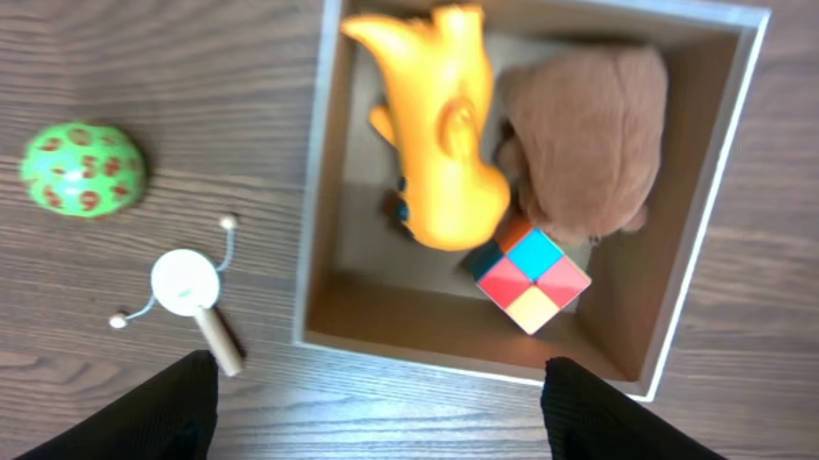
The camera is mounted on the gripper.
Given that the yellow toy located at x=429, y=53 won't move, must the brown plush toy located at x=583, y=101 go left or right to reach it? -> left
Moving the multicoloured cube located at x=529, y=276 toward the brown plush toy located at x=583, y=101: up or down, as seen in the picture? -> up
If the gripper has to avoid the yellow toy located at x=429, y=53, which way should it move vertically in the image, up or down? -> down
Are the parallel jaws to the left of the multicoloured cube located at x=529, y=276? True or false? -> true
